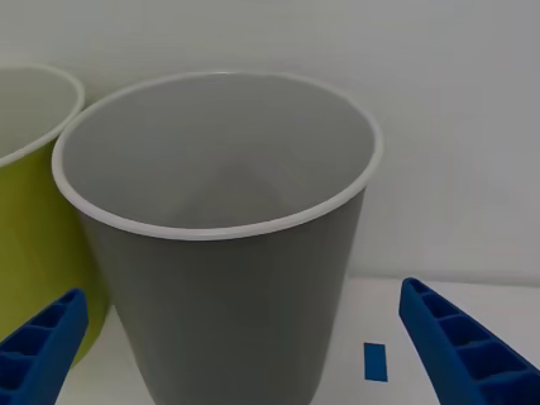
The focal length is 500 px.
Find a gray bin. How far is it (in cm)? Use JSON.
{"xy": [228, 305], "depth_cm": 27.5}
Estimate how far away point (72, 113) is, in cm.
36.2
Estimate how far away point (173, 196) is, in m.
0.42
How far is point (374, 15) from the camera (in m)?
0.38
